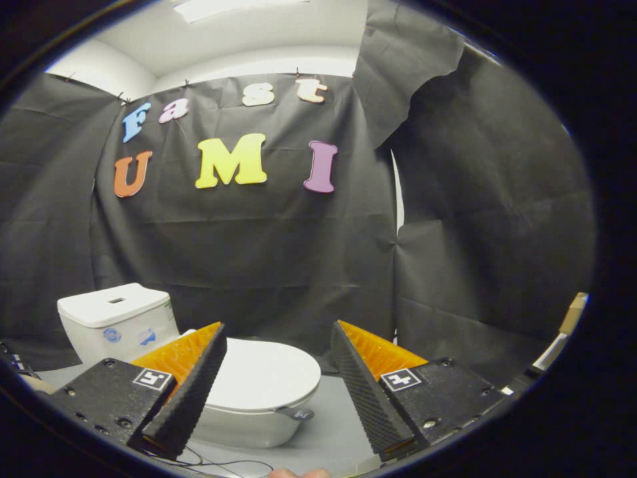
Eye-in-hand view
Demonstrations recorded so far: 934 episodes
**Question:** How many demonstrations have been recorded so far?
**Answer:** 934 episodes

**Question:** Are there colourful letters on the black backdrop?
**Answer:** Yes, there are.

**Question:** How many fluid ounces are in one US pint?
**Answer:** There are 16 US fluid ounces in one US pint.

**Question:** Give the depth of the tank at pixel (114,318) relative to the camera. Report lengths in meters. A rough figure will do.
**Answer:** 0.29 metres, roughly.

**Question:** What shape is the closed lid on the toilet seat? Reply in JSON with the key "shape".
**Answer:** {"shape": "oval"}

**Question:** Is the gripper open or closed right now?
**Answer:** The gripper is open, with a wide gap between its two fingers.

